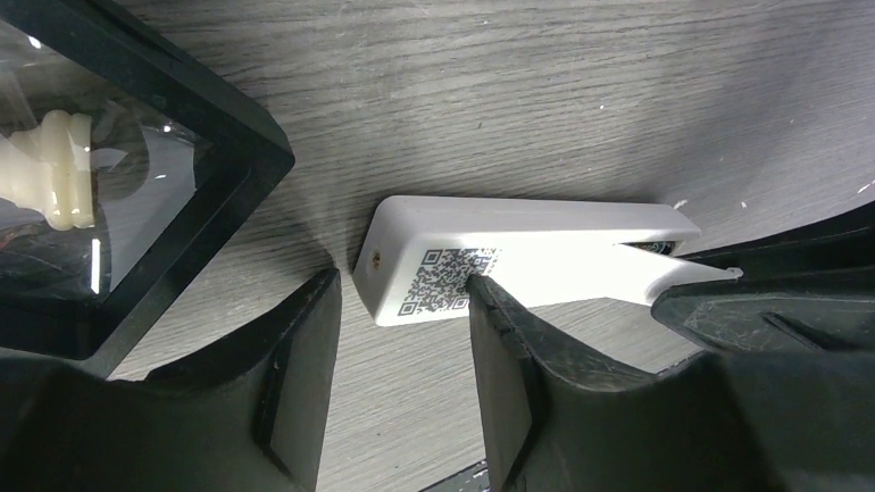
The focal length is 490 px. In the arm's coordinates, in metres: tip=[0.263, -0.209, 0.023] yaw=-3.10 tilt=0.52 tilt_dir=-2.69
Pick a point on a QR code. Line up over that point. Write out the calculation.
QR code: pixel (436, 293)
Going straight down, the gripper lands at: (400, 281)
Offset right in the picture ≈ 0.006 m
Offset up in the picture ≈ 0.001 m
Picture right, in the arm's axes = (cos(yaw), sin(yaw)) = (cos(-3.10), sin(-3.10)) = (-0.999, -0.042)
Picture up, in the arm's axes = (-sin(yaw), cos(yaw)) = (0.042, -0.999)
Move = offset right × picture right + offset up × picture up = 0.006 × (-0.999, -0.042) + 0.001 × (0.042, -0.999) = (-0.006, -0.001) m
New position = tip + move = (0.263, -0.209) + (-0.006, -0.001) = (0.257, -0.210) m
Length of the move = √((-0.006)² + (-0.001)²) = 0.006 m
Lined up before moving (within 0.02 m)? 0.006 < 0.02, so yes
